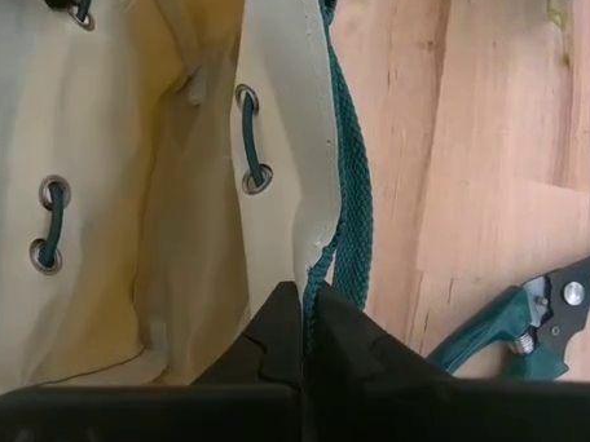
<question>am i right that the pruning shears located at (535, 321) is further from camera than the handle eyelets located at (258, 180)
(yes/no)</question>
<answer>yes</answer>
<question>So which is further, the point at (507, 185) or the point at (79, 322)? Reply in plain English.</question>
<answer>That's the point at (507, 185).</answer>
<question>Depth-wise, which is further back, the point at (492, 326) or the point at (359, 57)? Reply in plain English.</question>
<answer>Looks like the point at (359, 57).</answer>
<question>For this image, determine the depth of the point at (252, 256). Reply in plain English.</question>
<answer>The depth is 4.7 in.</answer>
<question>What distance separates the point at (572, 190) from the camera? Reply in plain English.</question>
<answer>10.0 in.</answer>
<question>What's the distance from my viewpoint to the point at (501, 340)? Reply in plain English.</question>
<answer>Roughly 8.9 in from the viewpoint.</answer>
